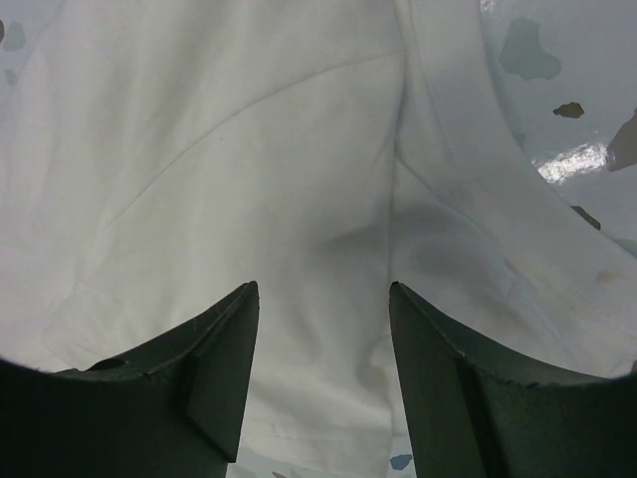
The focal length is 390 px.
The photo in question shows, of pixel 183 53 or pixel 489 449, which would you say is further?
pixel 183 53

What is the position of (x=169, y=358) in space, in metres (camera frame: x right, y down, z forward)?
(-0.031, 0.023, 0.077)

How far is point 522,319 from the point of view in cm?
15.9

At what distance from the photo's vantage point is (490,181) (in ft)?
0.473

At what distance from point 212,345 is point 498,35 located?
0.420ft

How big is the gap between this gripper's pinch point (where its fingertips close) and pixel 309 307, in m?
0.039

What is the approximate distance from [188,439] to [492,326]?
0.430 feet

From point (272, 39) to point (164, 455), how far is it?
5.44 inches

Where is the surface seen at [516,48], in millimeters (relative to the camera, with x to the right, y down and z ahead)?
(62, -64, 126)

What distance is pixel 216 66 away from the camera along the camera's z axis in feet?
0.511

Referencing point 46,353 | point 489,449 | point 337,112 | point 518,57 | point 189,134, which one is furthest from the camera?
point 46,353

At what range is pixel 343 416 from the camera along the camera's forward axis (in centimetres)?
20.7

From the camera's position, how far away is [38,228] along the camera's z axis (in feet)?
0.725

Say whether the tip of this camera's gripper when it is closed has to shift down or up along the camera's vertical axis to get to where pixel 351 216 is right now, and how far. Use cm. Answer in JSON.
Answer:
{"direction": "up", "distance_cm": 3.0}

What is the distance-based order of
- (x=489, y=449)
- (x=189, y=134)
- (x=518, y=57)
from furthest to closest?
1. (x=189, y=134)
2. (x=518, y=57)
3. (x=489, y=449)

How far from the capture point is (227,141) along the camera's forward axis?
0.167 m

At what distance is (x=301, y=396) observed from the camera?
0.687ft

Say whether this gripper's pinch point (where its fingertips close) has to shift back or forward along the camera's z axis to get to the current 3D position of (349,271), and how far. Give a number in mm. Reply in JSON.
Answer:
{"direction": "forward", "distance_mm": 25}

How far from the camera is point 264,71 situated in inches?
5.95

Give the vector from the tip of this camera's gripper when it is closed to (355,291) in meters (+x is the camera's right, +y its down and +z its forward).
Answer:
(0.015, 0.003, 0.028)

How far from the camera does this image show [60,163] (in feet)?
0.650

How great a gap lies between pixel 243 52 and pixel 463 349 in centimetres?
13.3

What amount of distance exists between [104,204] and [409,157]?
0.507ft

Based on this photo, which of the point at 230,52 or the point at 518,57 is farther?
the point at 230,52

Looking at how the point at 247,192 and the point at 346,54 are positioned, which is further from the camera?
the point at 247,192

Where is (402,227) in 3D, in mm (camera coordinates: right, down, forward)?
(31, -7, 161)

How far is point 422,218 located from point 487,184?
0.027 m
